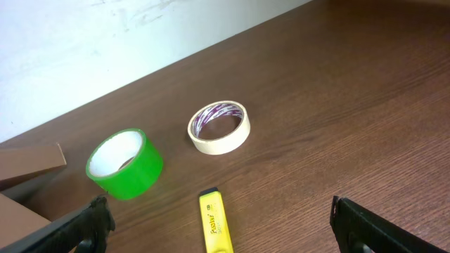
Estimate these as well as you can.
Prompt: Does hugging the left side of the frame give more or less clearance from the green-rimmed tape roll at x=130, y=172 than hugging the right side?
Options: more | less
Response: less

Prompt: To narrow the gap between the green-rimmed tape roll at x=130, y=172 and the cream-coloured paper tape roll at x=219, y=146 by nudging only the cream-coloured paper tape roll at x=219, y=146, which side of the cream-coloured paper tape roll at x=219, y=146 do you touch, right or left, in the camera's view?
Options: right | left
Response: right

